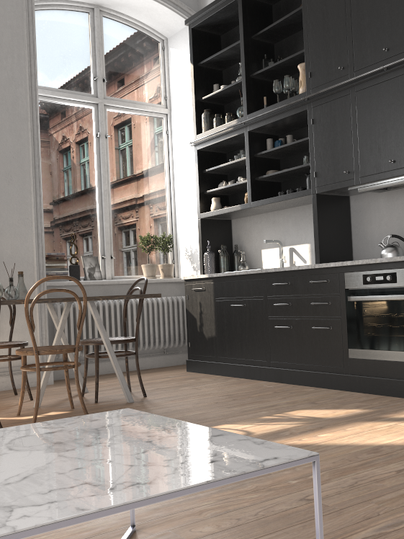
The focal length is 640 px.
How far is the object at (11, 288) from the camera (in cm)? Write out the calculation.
Endpoints: (14, 264), (15, 299)
Real size ≈ 25.2 cm
Size in the image = √((15 − 14)² + (299 − 264)²) = 35 px
Depth = focal length × real size ÷ size in the image = 640 × 25.2 ÷ 35 = 460.8 cm
